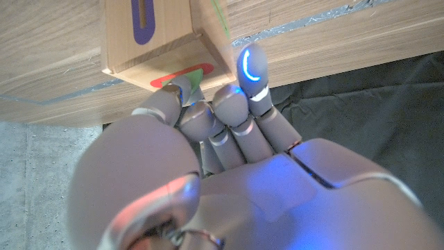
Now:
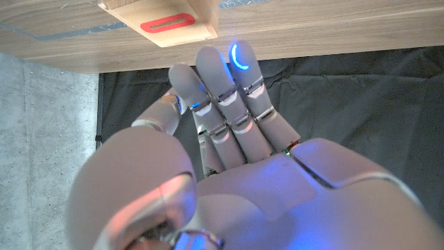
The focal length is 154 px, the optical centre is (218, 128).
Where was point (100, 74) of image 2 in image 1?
[104, 125]
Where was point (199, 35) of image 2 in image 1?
[215, 81]
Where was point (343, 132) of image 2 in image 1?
[370, 151]
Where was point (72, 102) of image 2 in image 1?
[75, 158]
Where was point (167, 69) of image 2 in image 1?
hidden
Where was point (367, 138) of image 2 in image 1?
[400, 154]
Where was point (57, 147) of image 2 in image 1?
[58, 211]
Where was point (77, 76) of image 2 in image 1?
[80, 130]
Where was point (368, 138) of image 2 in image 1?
[400, 154]
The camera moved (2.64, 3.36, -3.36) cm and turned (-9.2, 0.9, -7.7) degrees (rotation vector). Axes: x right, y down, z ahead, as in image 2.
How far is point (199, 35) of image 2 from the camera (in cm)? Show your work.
Same point in image 1: (215, 81)
Lens distortion: small, but non-square pixels can throw off triangulation
Estimated depth ≈ 19.5 cm
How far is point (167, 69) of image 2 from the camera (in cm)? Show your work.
Same point in image 1: hidden, so can't triangulate
Estimated depth ≈ 59.6 cm
